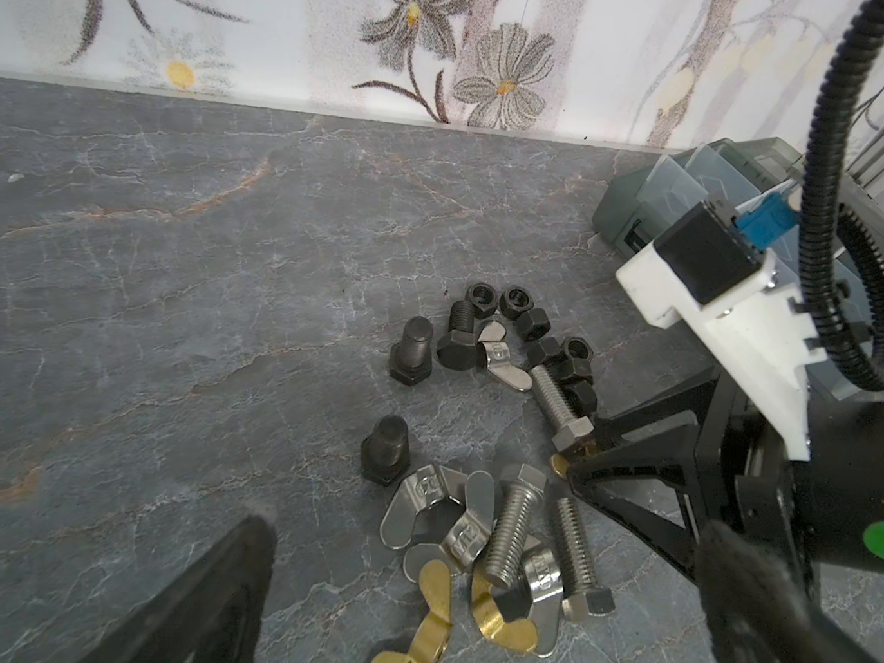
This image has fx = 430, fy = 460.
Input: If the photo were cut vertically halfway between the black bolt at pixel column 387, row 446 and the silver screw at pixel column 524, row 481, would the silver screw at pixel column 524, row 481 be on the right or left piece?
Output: right
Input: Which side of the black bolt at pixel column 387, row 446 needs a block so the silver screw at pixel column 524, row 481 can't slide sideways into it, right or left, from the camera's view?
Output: right
